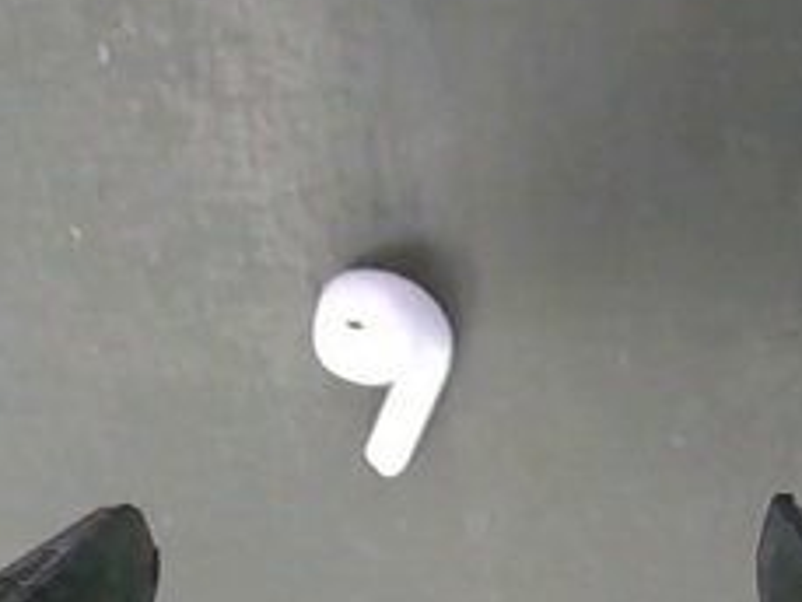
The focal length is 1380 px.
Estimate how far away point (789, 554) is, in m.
0.13
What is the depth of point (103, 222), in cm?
19.6
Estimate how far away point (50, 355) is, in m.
0.21
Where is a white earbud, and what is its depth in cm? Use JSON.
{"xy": [376, 327], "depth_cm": 18.2}
